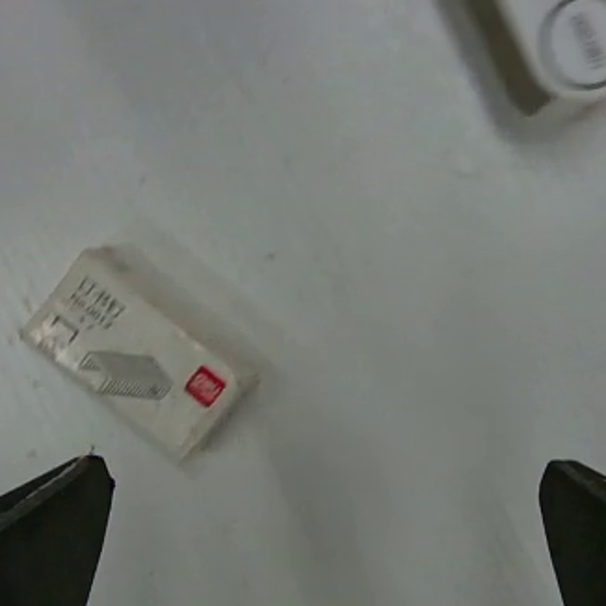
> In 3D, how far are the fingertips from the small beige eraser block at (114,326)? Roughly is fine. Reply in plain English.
From the fingertips, the distance to the small beige eraser block at (114,326) comes to 7 centimeters.
